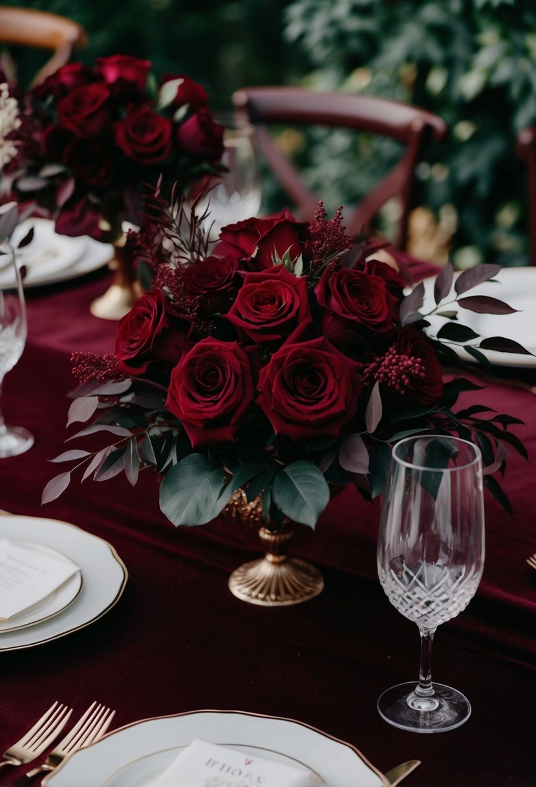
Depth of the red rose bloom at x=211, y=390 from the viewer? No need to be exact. Around 106 centimeters.
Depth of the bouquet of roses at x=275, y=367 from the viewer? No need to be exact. Around 105 centimeters.
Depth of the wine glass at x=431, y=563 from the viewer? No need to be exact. Around 100 centimeters.
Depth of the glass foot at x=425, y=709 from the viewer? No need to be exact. Around 106 centimeters.
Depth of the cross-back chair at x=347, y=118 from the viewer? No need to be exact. Around 236 centimeters.
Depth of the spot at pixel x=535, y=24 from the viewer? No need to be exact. Around 299 centimeters.
